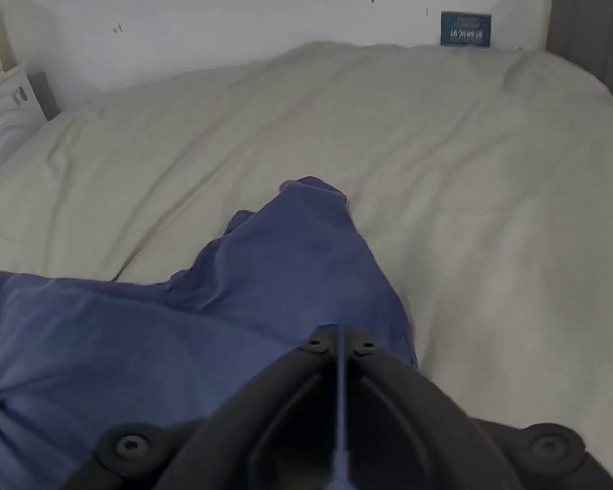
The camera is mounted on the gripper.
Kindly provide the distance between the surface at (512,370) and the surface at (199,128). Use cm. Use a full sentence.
Measured in 3D, the distance from the surface at (512,370) to the surface at (199,128) is 57.9 cm.
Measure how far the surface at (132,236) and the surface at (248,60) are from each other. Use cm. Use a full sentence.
The Euclidean distance from the surface at (132,236) to the surface at (248,60) measures 82.4 cm.
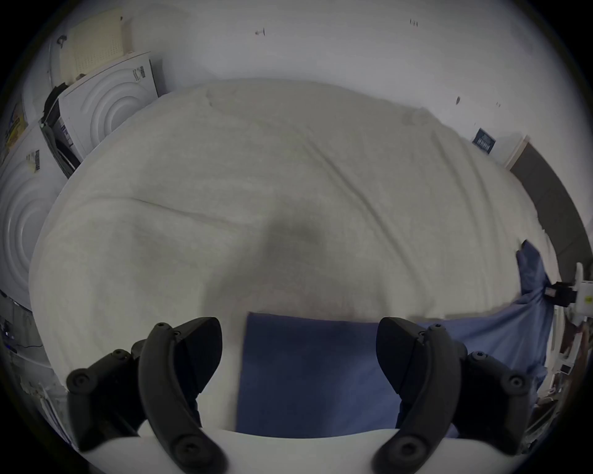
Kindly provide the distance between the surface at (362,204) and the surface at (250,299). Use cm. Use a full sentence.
Measured in 3D, the distance from the surface at (362,204) to the surface at (250,299) is 14.6 cm.
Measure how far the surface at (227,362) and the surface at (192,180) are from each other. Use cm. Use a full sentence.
The Euclidean distance from the surface at (227,362) to the surface at (192,180) measures 19.9 cm.
